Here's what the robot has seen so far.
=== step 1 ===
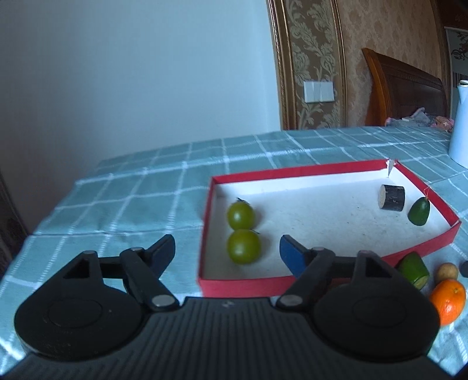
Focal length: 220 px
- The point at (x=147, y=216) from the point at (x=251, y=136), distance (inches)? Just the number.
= 14.9
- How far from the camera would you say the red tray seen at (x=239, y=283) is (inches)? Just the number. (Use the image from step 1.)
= 6.0
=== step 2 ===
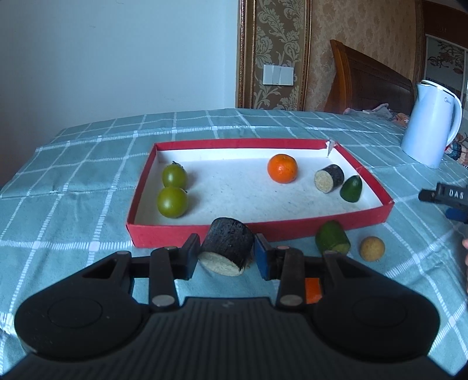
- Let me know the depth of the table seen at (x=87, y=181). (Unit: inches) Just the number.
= 11.5
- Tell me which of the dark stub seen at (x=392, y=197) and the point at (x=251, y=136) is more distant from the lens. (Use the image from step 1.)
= point at (x=251, y=136)
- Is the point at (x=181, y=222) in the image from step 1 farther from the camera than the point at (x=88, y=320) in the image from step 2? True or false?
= true
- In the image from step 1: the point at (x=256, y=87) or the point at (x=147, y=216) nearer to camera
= point at (x=147, y=216)
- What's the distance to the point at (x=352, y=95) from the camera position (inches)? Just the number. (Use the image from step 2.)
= 40.9
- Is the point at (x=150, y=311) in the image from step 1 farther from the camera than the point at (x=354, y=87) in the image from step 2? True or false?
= false
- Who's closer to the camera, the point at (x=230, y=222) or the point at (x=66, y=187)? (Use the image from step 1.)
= point at (x=230, y=222)
